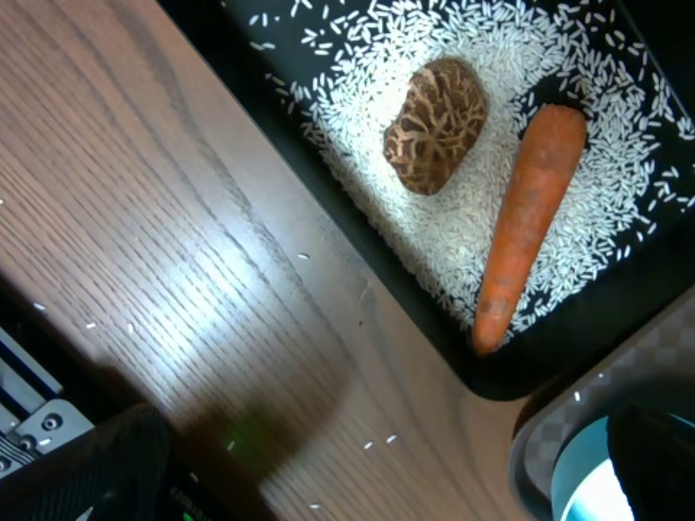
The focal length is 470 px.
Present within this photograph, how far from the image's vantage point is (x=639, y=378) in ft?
0.870

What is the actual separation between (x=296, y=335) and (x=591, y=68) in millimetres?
214

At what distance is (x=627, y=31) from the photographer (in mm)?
225

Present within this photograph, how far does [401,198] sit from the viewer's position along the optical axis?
0.251 meters

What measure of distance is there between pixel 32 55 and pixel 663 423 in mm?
306

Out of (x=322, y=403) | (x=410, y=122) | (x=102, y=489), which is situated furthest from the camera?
(x=322, y=403)

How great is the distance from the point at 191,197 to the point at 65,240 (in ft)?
0.249

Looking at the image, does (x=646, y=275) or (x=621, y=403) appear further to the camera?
(x=621, y=403)

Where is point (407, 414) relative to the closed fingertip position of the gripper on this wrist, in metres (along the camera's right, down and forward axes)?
(0.029, 0.059, 0.187)

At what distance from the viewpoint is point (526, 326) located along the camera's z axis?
0.263 metres

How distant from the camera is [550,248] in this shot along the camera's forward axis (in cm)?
25.1

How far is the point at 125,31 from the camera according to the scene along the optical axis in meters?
0.245

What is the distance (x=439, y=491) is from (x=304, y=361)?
0.399 feet

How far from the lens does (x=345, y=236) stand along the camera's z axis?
0.259 m

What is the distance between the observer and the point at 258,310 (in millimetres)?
274

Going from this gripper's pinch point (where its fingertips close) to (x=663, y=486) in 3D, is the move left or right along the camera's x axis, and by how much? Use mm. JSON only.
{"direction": "right", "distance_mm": 46}

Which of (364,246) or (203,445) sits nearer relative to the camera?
(364,246)

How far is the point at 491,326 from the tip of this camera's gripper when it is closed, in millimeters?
168

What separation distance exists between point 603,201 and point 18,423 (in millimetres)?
337

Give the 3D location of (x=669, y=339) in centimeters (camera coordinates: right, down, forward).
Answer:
(18.9, 4.6, 25.8)

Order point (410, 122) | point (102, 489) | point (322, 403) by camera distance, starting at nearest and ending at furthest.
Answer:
point (102, 489) < point (410, 122) < point (322, 403)

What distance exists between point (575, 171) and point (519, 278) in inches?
2.58

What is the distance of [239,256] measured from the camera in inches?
10.50

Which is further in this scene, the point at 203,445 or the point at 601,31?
the point at 203,445

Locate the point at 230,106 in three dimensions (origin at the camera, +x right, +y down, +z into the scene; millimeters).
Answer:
(-59, -80, 248)

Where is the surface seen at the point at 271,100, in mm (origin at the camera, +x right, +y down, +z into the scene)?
(-39, -82, 246)

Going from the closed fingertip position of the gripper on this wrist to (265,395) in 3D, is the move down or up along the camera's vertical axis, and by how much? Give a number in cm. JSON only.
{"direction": "down", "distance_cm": 4.7}
